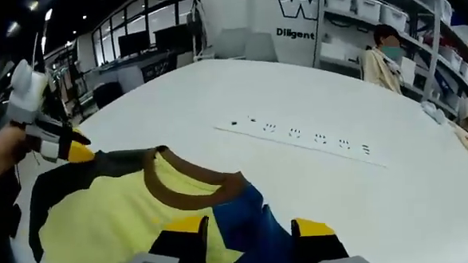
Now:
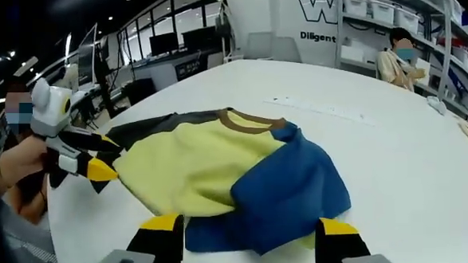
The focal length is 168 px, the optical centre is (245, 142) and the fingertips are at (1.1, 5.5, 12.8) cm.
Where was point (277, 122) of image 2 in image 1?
[230, 180]
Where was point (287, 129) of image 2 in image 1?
[244, 201]
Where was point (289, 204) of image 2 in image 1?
out of view
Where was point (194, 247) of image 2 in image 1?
out of view
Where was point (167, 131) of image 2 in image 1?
[84, 190]
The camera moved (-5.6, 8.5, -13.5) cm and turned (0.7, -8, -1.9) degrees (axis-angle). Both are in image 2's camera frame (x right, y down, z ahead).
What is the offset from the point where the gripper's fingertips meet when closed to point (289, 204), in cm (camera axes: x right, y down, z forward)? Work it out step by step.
In image 1: out of view, so can't triangulate
Depth by eye ≈ 13.5 cm
Right of the camera ≈ 3.8 cm
Down from the camera ≈ 5.4 cm
Offset = (right, down, depth) - fingertips = (3.8, 5.4, 13.5) - (1.1, 5.5, 12.8) = (2.7, -0.1, 0.7) cm
Between the fingers? maybe
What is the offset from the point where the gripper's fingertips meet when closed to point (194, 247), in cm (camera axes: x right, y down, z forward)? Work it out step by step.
In image 1: out of view, so can't triangulate
Depth by eye ≈ 14.2 cm
Right of the camera ≈ -5.2 cm
Down from the camera ≈ 10.8 cm
Offset = (right, down, depth) - fingertips = (-5.2, 10.8, 14.2) - (1.1, 5.5, 12.8) = (-6.3, 5.3, 1.4) cm
Between the fingers? no
